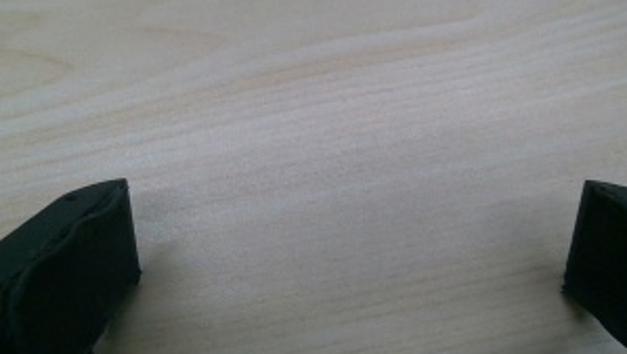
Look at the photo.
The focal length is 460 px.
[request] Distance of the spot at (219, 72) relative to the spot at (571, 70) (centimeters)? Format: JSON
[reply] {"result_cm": 9.5}
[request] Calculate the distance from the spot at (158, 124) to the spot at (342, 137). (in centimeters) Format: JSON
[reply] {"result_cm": 4.7}
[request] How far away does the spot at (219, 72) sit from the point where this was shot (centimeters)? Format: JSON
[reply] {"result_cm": 12.4}
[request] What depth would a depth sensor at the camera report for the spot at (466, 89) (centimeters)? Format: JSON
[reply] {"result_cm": 12.0}
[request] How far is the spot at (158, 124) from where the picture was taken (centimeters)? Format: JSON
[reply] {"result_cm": 11.7}
